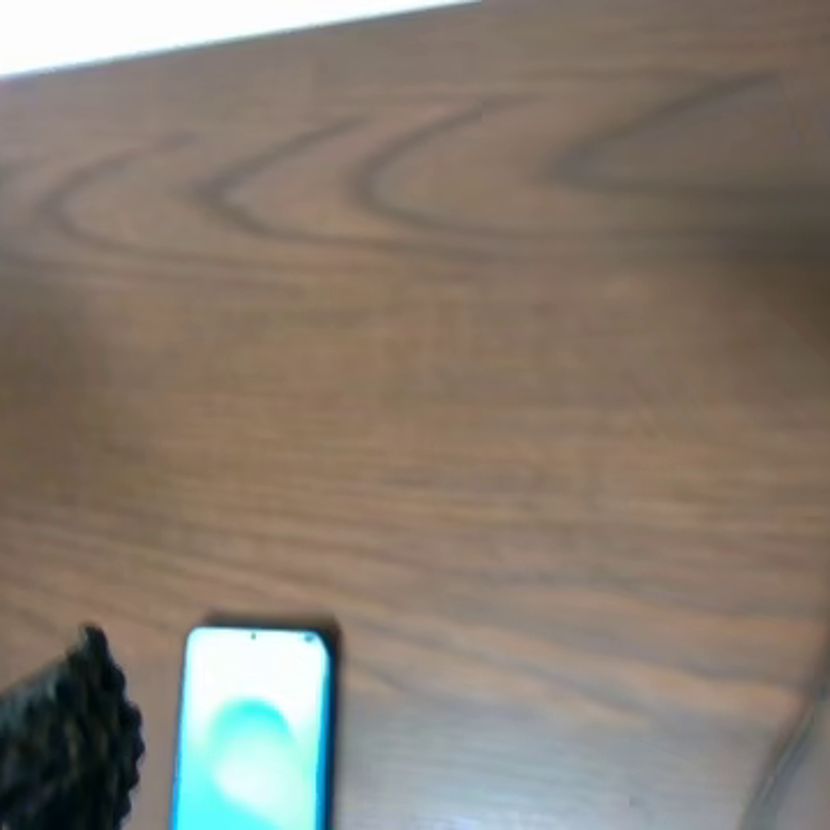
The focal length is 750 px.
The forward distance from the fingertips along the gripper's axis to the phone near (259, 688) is 17.8 cm.
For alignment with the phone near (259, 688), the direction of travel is left.
